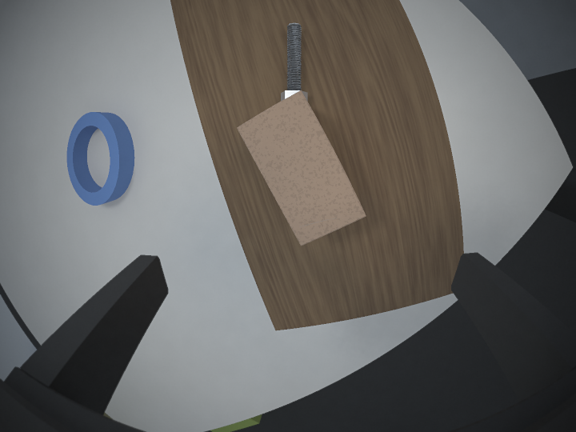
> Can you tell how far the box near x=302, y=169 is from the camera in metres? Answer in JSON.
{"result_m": 0.147}
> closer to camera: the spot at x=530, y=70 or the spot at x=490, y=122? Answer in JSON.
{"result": "spot at x=490, y=122"}
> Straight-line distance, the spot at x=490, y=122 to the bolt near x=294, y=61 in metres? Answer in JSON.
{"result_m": 0.181}
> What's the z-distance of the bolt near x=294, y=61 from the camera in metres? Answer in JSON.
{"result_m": 0.177}
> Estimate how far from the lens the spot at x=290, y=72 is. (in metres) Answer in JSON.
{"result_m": 0.180}
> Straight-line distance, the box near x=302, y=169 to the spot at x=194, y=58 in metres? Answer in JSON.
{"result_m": 0.163}
